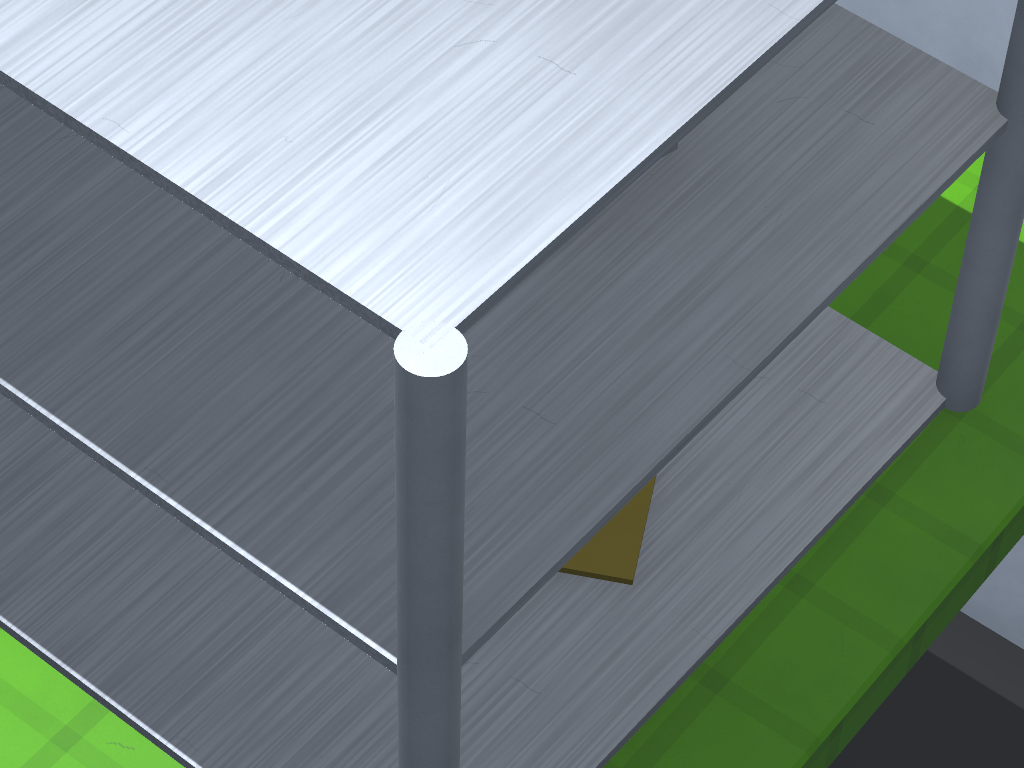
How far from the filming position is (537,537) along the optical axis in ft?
2.712

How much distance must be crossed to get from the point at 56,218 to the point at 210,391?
0.089 metres

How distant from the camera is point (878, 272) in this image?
110.0cm

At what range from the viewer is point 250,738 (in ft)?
3.118

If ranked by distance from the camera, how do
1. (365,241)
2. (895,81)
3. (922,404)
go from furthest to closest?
(922,404) > (895,81) > (365,241)

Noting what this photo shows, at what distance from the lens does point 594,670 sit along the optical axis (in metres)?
0.971

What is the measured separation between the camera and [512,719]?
3.143ft

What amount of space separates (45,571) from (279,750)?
0.367 feet

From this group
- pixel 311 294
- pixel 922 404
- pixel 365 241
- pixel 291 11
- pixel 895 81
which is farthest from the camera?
pixel 922 404

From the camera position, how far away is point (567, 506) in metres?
0.834

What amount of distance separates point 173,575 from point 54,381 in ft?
0.493

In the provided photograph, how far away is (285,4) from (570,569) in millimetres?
301

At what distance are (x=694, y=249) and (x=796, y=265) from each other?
0.033 metres

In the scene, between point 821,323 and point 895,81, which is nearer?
point 895,81

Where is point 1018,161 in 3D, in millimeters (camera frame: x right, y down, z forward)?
(170, -75, 955)

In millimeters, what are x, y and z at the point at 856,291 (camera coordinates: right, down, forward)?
(132, -36, 1094)

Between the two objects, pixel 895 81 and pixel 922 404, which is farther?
pixel 922 404

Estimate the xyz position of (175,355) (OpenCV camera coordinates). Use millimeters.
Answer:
(-103, -9, 868)

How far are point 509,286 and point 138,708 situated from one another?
0.316 m

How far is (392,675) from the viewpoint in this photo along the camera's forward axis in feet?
3.176

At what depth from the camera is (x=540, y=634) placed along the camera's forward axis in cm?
98.1

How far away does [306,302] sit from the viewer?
88.3 centimetres

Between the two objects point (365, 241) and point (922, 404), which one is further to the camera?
point (922, 404)
